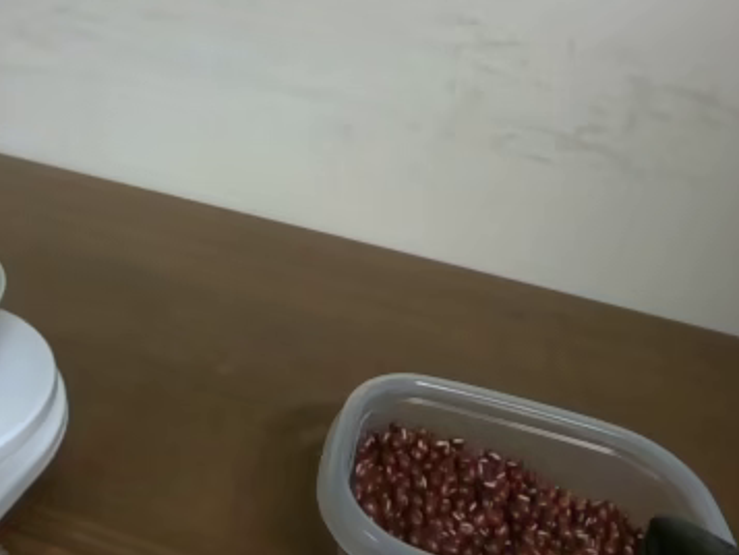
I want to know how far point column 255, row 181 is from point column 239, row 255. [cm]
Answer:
9.8
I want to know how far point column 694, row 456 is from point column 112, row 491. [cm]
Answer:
36.1
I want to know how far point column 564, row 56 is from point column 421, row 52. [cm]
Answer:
11.3
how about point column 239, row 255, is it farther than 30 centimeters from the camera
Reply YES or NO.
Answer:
YES
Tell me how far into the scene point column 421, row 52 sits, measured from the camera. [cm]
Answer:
56.2
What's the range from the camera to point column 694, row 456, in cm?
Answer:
44.9
